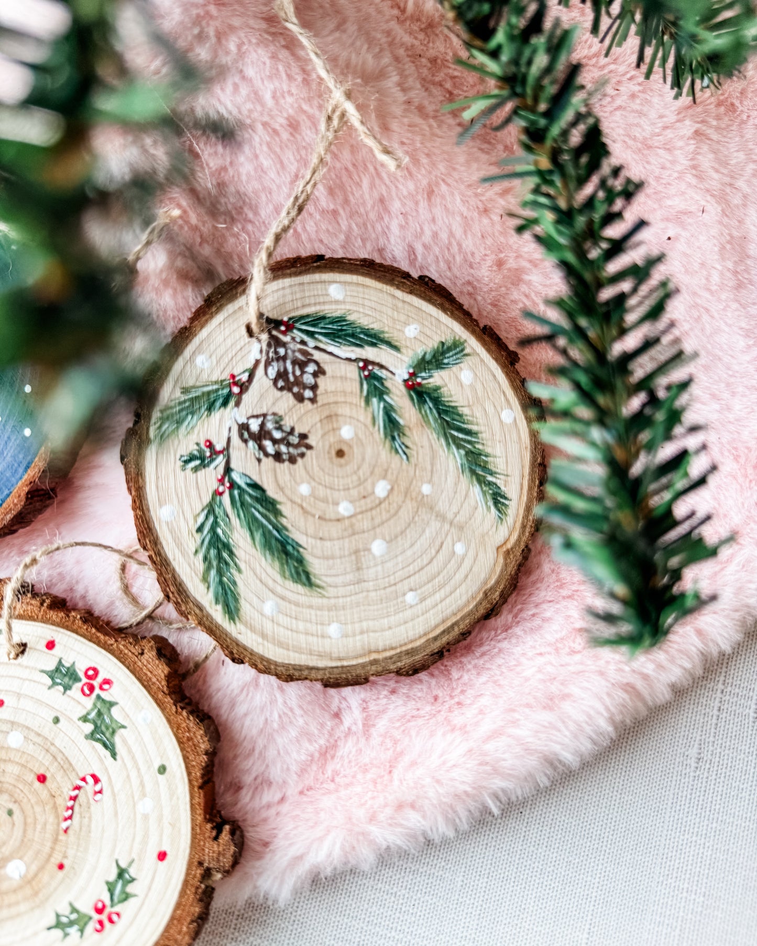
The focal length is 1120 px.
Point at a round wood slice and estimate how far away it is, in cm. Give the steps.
Location: (334, 473)
Endpoints: (330, 681), (338, 261)
Size in pixels = sqrt((338 - 330)^2 + (681 - 261)^2) = 420 px
Real size: about 8.8 cm
Depth = focal length * real size / size in pixels = 1120 * 8.8 / 420 = 23.5 cm
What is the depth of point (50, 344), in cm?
17.6
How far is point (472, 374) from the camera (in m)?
0.239
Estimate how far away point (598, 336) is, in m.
0.144
